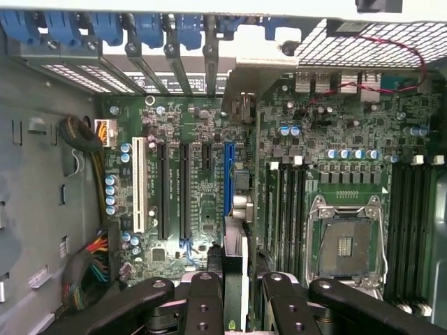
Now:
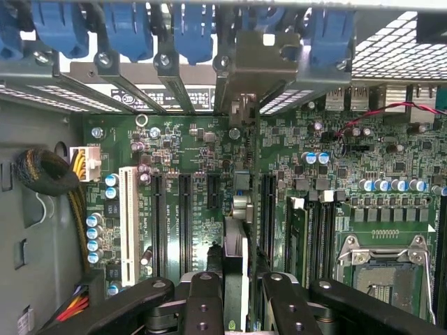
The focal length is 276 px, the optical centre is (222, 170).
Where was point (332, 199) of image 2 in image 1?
[301, 163]
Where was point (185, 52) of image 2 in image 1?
[184, 43]
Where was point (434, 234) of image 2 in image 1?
[387, 195]
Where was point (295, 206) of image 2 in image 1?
[271, 168]
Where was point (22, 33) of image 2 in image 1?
[80, 29]
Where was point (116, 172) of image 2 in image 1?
[130, 142]
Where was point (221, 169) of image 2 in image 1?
[213, 140]
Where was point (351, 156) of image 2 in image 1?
[318, 131]
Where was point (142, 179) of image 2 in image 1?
[150, 146]
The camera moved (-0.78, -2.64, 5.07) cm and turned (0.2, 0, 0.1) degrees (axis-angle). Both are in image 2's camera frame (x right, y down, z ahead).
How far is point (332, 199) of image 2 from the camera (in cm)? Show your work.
In image 1: (301, 163)
Lens distortion: small
Corrected for the turn = (301, 163) rotated by (-0.2, 0, -0.1) degrees = (301, 164)
Shift in y = 164 - 199 = -35 px
Pixels from centre = 164 - 170 = -6 px
Depth = (focal length * move down - pixels from centre * move ahead) / shift = (276 * (-2.64) - (-6) * 5.07) / (-35) = (-728.64 - (-30.42)) / (-35) = -698.22 / (-35) = 19.9 cm
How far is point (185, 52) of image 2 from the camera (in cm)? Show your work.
In image 1: (184, 43)
Lens distortion: small
Corrected for the turn = (184, 43) rotated by (-0.2, 0, -0.1) degrees = (184, 44)
Shift in y = 44 - 52 = -8 px, too small to triangulate
Estimated depth ≈ 8.5 cm
